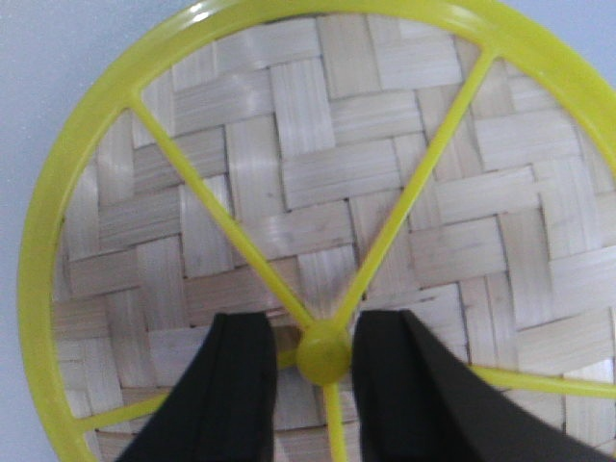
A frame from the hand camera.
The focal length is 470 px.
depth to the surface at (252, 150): 143 mm.
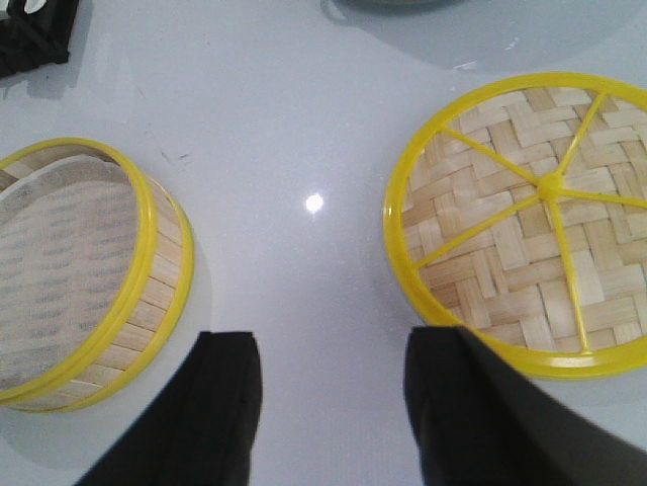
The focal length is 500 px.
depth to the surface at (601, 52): 399 mm.
